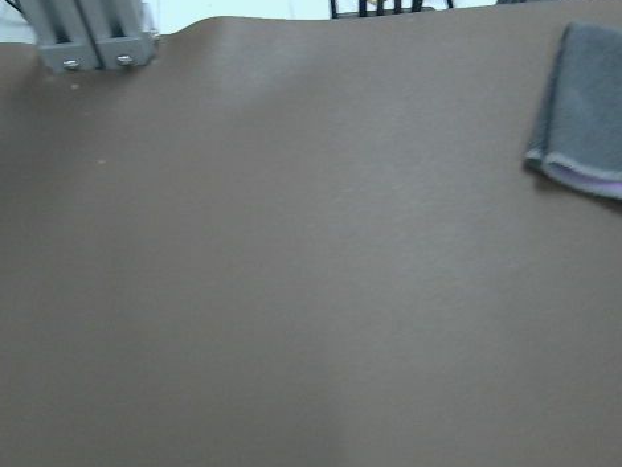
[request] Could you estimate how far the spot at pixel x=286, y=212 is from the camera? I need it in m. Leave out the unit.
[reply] 0.364
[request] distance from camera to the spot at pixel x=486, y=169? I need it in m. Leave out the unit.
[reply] 0.374
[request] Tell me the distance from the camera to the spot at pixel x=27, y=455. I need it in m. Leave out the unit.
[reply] 0.300
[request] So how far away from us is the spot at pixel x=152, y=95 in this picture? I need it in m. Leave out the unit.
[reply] 0.399
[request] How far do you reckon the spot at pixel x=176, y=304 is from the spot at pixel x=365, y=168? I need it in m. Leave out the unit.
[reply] 0.140
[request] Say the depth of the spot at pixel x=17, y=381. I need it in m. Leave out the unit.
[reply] 0.316
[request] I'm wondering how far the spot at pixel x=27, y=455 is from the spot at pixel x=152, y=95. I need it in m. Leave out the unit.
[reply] 0.227
